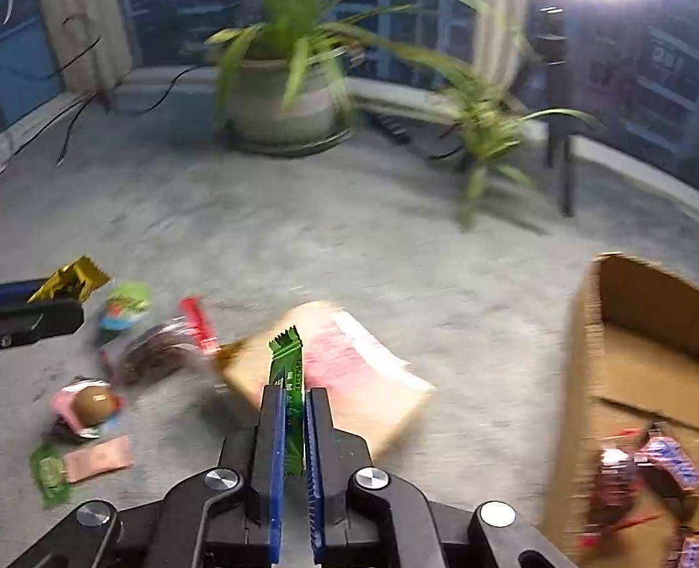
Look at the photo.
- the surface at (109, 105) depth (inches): 23.2
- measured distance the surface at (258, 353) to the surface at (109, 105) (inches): 24.8
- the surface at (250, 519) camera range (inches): 2.7
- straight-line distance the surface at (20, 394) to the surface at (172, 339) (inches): 5.7
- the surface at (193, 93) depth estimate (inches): 23.3
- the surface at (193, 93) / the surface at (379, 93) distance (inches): 12.1
